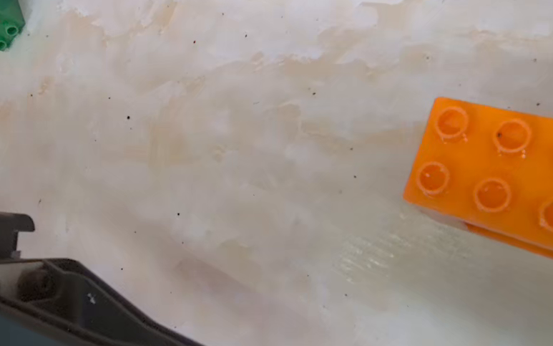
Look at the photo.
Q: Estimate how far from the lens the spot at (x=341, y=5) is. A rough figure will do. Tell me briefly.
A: Looks like 24 centimetres.
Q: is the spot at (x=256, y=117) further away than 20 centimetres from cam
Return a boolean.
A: True
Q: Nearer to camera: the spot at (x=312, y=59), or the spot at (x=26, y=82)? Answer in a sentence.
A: The spot at (x=312, y=59) is closest.
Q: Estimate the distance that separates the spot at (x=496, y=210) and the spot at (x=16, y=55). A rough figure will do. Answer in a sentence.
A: I get 36 centimetres.
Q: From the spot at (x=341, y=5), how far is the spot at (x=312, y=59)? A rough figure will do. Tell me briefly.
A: 3 centimetres or so.
